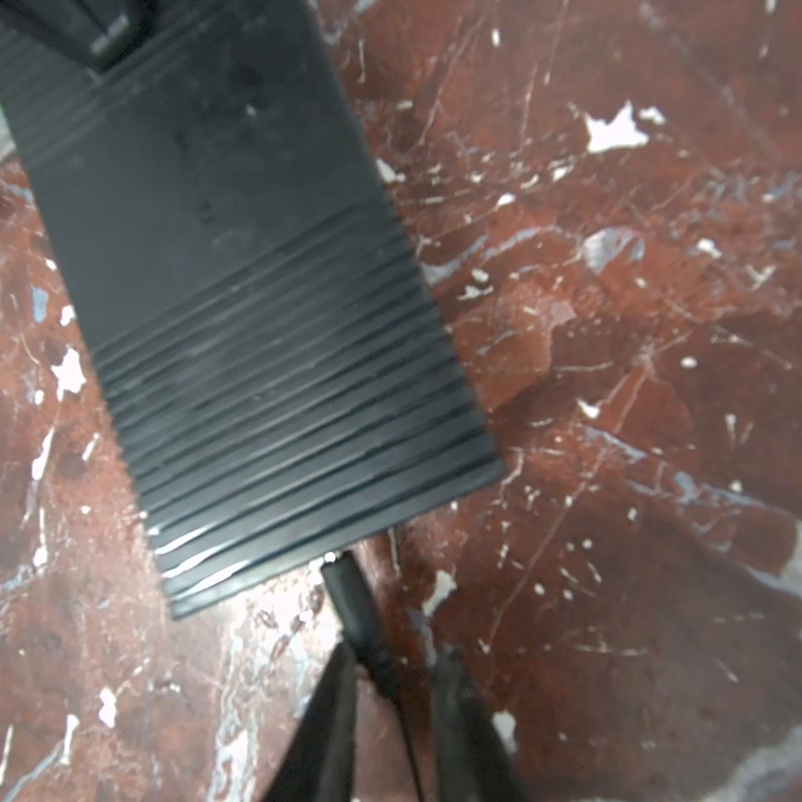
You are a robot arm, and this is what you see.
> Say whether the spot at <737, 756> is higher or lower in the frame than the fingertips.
lower
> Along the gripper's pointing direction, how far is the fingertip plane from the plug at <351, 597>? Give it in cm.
0.6 centimetres
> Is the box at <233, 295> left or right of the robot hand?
left
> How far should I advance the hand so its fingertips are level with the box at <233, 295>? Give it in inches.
0.9 inches
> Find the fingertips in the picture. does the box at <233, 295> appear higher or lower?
higher
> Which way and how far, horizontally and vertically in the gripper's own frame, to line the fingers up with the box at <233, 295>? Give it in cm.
2.8 centimetres to the left; 6.7 centimetres up
